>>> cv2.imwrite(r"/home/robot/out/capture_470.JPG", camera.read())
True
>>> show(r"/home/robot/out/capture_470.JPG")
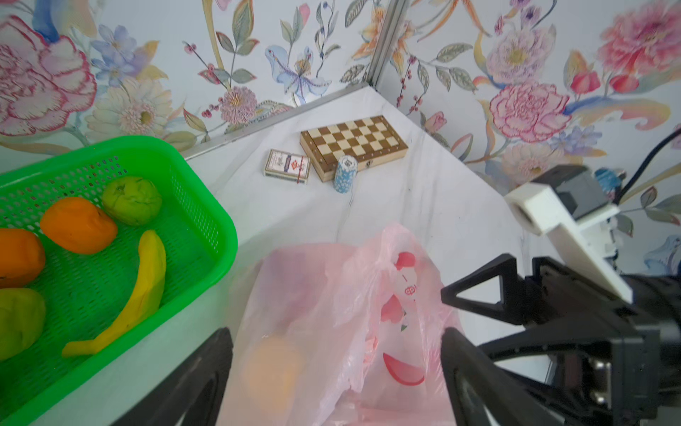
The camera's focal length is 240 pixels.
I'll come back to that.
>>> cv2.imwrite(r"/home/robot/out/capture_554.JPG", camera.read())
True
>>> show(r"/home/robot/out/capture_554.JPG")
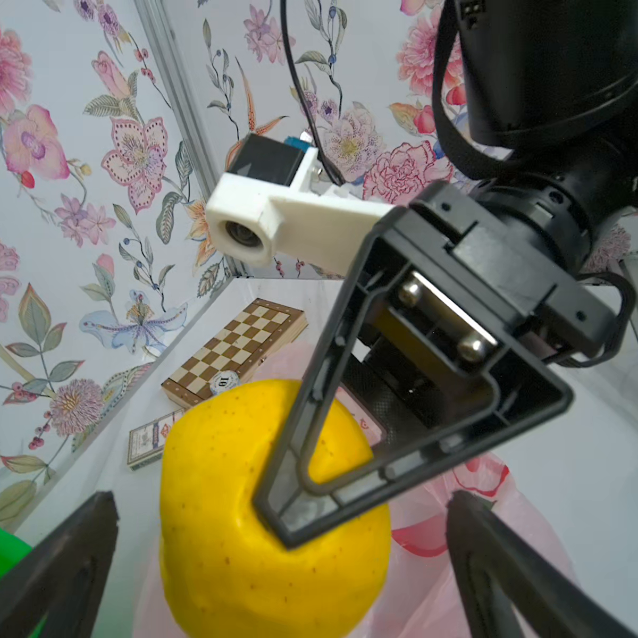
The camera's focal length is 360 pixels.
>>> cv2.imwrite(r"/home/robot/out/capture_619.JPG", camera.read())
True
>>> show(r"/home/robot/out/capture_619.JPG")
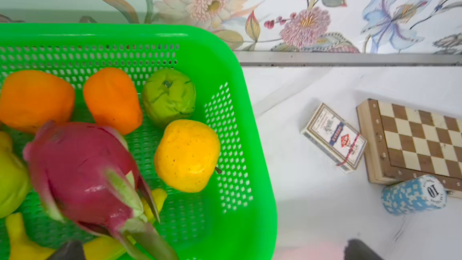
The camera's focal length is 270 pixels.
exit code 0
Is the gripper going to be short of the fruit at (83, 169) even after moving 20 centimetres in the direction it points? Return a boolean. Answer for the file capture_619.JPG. False
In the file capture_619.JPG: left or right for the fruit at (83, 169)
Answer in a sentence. To reach the fruit at (83, 169), the hand has to go left.
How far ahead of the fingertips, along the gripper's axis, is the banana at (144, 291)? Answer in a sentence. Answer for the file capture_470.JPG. The gripper's remaining advance to be level with the banana at (144, 291) is 17.4 centimetres.
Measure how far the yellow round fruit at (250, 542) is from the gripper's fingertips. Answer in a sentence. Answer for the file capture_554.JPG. The gap from the gripper tips to the yellow round fruit at (250, 542) is around 0.9 centimetres.
